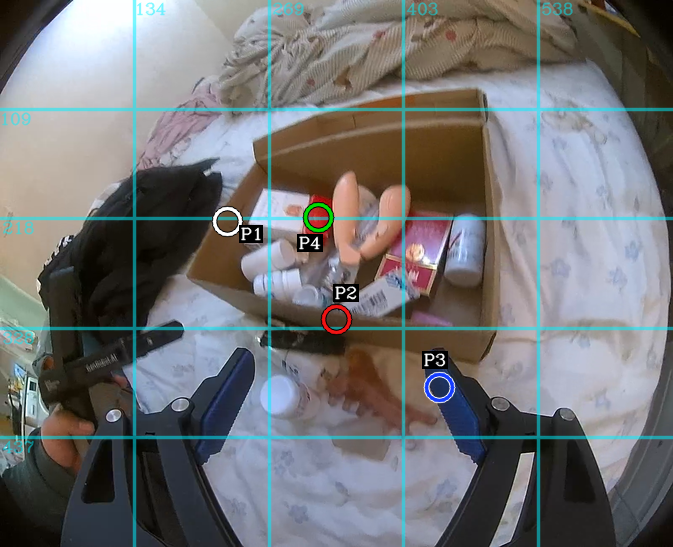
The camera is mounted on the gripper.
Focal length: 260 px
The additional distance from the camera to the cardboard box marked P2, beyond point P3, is 96 mm.
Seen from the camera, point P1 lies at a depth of 288 mm.
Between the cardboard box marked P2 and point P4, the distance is 140 mm.
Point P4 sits 284 mm from the camera.
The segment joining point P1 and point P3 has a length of 285 mm.
